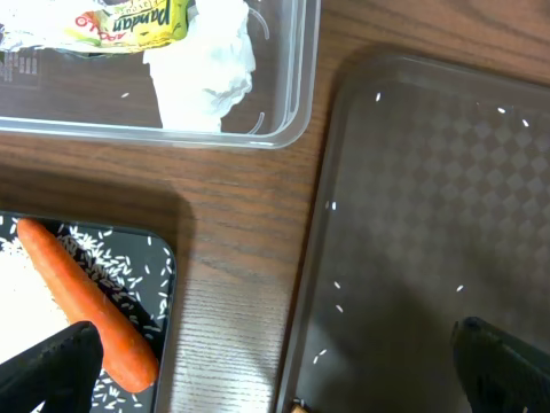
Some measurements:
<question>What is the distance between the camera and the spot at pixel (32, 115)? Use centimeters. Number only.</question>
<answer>26.1</answer>
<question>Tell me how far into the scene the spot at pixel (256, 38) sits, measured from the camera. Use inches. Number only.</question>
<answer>10.7</answer>
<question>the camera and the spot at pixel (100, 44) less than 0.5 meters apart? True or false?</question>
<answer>true</answer>
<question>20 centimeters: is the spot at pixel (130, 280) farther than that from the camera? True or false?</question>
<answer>true</answer>
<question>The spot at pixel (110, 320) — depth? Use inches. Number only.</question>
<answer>9.7</answer>
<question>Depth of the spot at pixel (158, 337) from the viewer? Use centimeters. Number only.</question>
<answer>27.2</answer>
